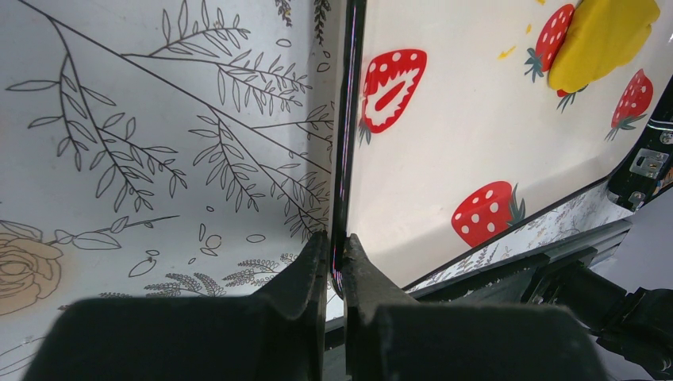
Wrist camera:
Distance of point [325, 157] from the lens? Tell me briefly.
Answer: About 13.5 cm.
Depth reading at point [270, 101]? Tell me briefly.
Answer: I'd estimate 11.1 cm.
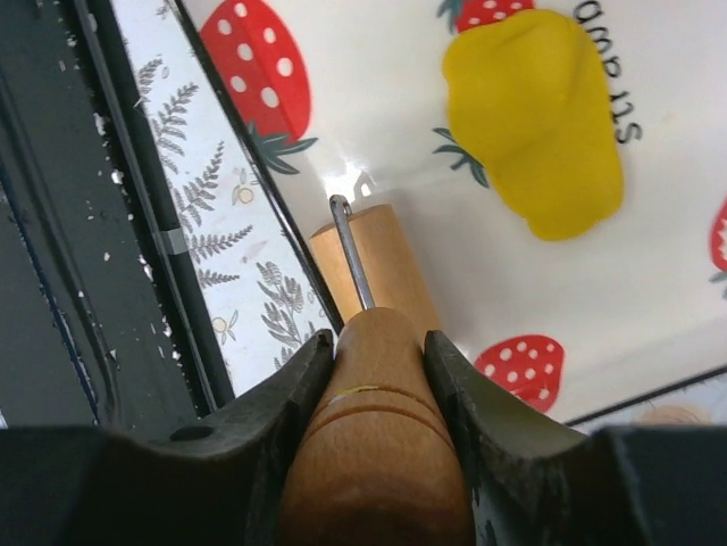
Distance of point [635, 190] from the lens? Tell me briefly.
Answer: About 22.8 cm.
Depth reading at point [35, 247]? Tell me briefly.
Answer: I'd estimate 26.9 cm.
